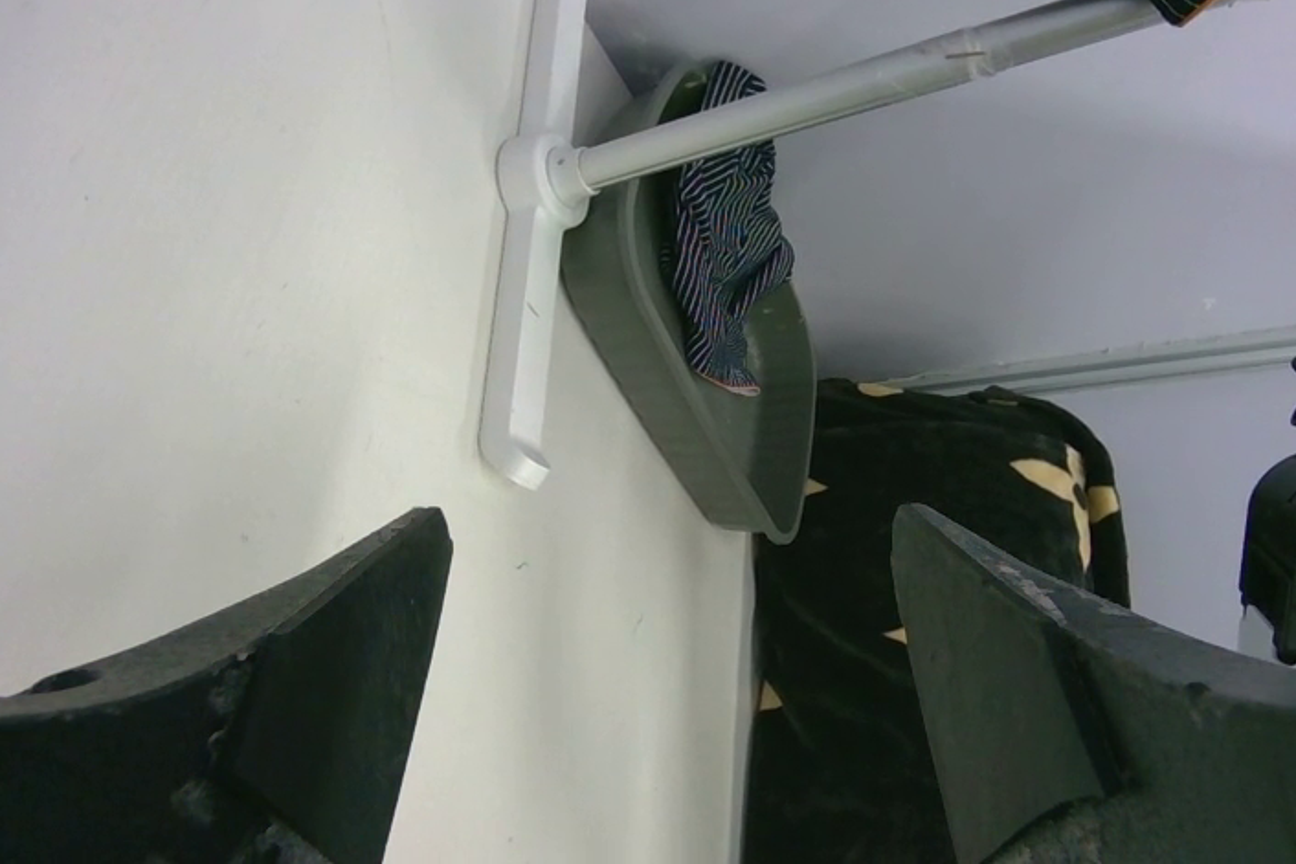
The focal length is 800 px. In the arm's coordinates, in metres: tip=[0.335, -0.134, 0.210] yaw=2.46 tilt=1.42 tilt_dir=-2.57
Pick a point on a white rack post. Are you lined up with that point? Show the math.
White rack post: pixel (551, 175)
Spot straight below the gripper: (65, 593)
Gap right in the image ≈ 0.176 m
Gap up in the image ≈ 0.253 m
Image right, in the arm's axes = (cos(yaw), sin(yaw)) = (cos(2.46), sin(2.46)) = (-0.777, 0.630)
Image up, in the arm's axes = (-sin(yaw), cos(yaw)) = (-0.630, -0.777)
Move = gap right × image right + gap up × image up = 0.176 × (-0.777, 0.630) + 0.253 × (-0.630, -0.777) = (-0.296, -0.086) m
New position = tip + move = (0.335, -0.134) + (-0.296, -0.086) = (0.039, -0.220) m
Distance to move = √((-0.296)² + (-0.086)²) = 0.308 m
Lined up (within 0.02 m)? 0.308 ≥ 0.02, so no
